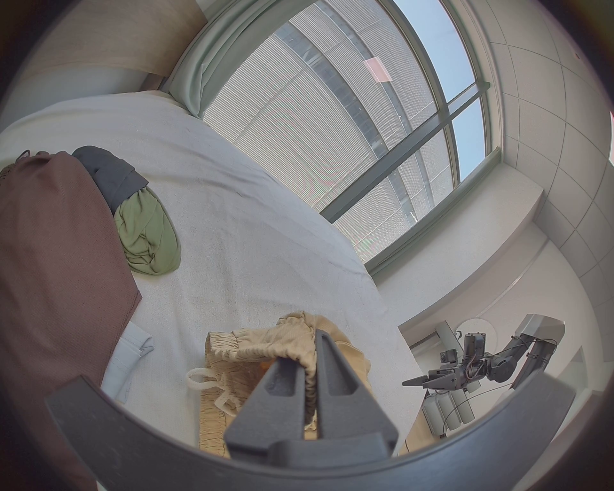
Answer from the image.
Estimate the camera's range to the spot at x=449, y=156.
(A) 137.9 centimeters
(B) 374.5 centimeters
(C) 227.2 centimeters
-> A
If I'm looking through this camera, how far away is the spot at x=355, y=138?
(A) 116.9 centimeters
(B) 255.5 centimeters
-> A
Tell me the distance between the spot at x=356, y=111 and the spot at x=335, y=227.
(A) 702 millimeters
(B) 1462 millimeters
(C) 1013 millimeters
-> C
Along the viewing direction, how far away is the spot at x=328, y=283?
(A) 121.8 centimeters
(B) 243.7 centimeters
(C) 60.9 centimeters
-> C
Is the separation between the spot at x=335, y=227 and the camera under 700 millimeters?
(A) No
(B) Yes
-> A
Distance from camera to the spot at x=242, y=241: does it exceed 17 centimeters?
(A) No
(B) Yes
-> B
